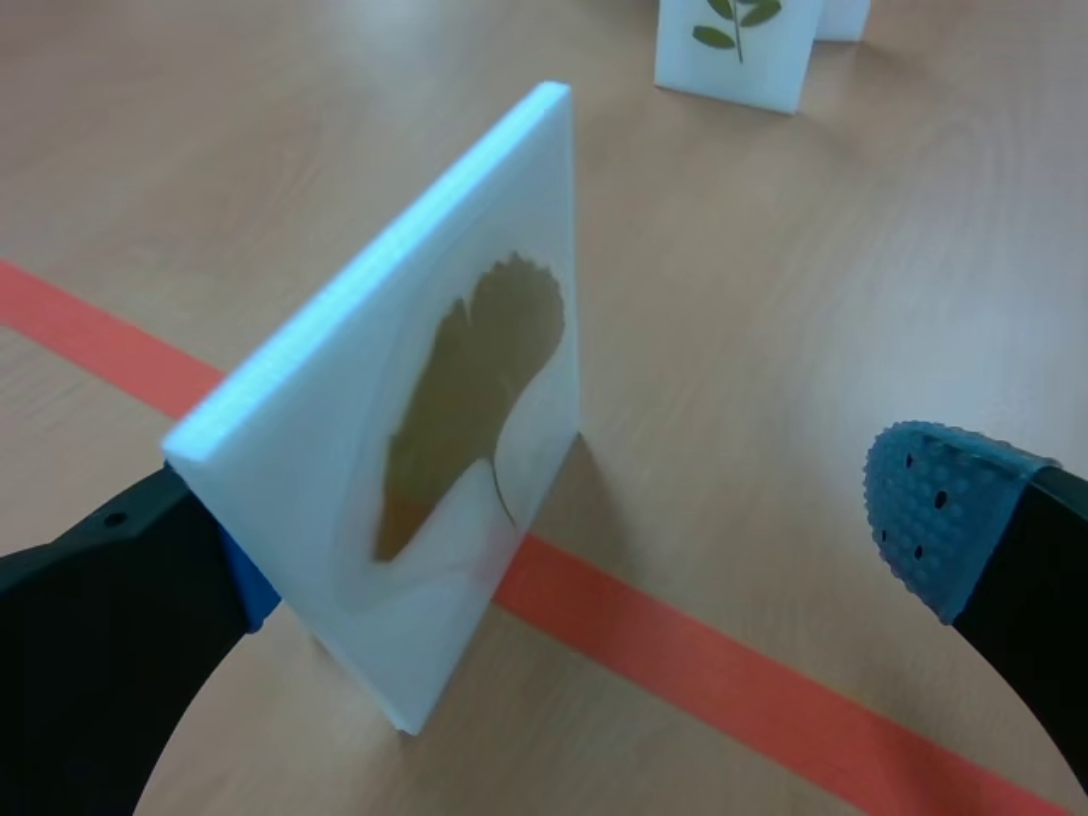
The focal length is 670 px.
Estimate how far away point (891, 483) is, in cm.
10.2
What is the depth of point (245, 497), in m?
0.072
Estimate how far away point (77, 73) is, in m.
0.313
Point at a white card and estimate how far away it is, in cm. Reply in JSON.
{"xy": [742, 51], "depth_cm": 26.8}
